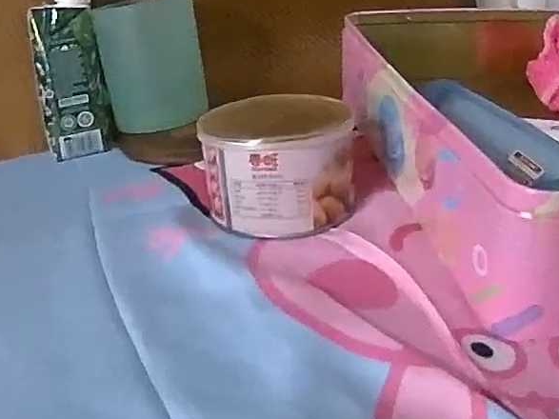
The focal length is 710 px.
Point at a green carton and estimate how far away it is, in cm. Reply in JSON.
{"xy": [72, 71], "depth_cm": 49.1}
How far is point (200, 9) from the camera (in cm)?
55.2
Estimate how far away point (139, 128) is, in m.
0.516
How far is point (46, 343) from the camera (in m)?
0.302
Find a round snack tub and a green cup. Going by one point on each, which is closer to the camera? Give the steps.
Round snack tub: pixel (277, 165), depth ≈ 34.1 cm
Green cup: pixel (149, 71), depth ≈ 50.0 cm
Compare the depths: 34.1 < 50.0
Answer: round snack tub
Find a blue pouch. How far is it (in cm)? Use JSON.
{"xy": [509, 143], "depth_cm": 33.2}
